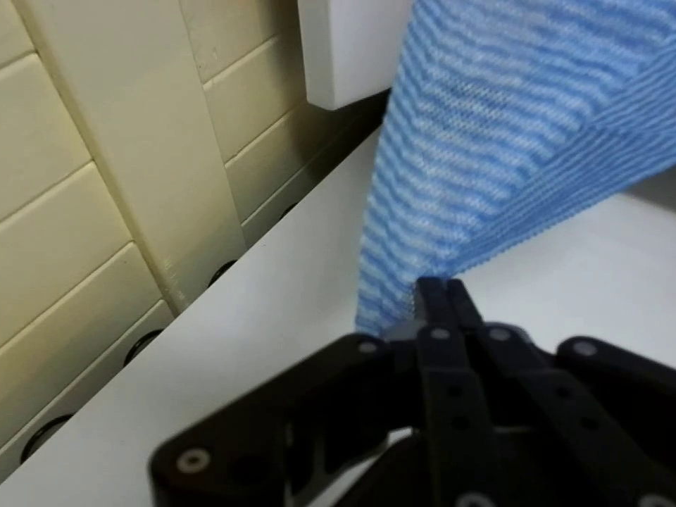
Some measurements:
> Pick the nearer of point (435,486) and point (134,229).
Point (435,486)
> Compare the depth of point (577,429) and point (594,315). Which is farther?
Point (594,315)
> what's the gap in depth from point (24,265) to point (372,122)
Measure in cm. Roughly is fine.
~33cm
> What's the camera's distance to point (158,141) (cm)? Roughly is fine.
~39cm
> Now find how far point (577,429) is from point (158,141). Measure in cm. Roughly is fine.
~37cm
